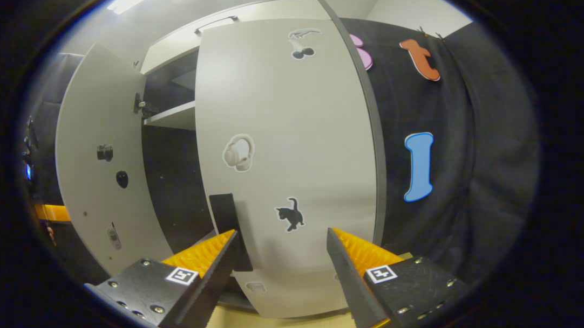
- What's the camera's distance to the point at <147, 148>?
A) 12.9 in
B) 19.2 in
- A
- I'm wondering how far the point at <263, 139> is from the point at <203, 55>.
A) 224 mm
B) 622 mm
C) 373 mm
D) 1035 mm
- A
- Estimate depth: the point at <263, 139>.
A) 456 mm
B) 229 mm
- B
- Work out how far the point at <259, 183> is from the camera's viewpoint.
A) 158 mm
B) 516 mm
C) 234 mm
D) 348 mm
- C
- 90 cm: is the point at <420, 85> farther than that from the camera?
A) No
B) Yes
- A
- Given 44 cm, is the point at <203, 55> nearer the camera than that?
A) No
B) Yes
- B
